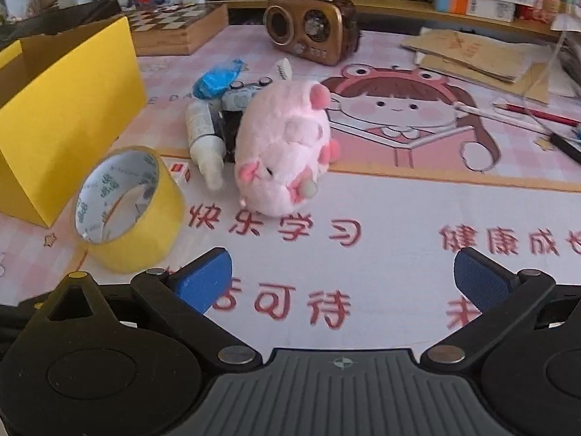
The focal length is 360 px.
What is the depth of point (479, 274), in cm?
11.1
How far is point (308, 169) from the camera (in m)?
0.254
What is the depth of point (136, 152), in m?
0.242
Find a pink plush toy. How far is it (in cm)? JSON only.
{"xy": [283, 149], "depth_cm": 24.6}
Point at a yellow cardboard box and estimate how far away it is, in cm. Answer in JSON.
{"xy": [52, 102], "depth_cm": 23.2}
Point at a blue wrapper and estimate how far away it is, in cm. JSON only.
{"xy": [217, 80], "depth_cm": 33.2}
